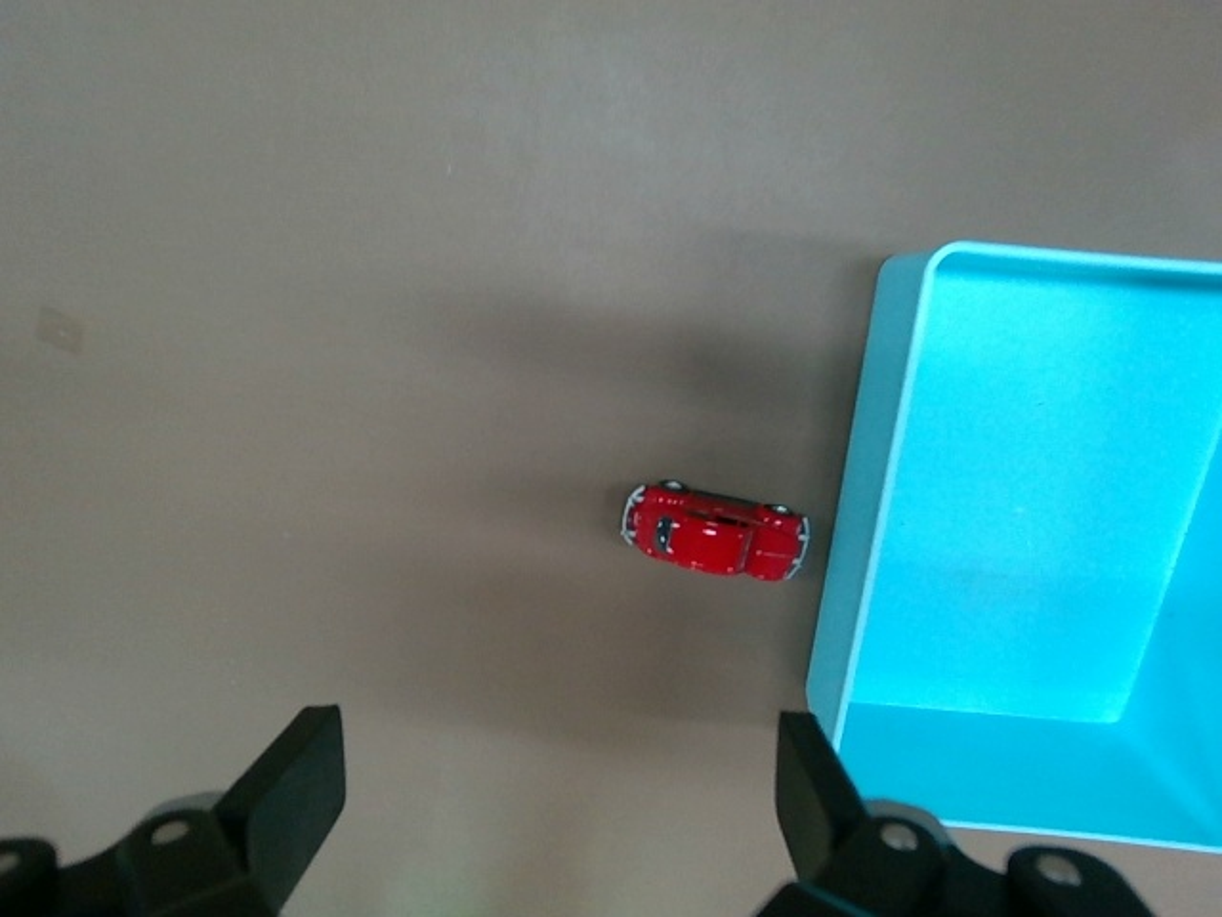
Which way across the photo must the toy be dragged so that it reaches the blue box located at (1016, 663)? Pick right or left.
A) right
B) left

A)

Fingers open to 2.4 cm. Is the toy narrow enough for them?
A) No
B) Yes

A)

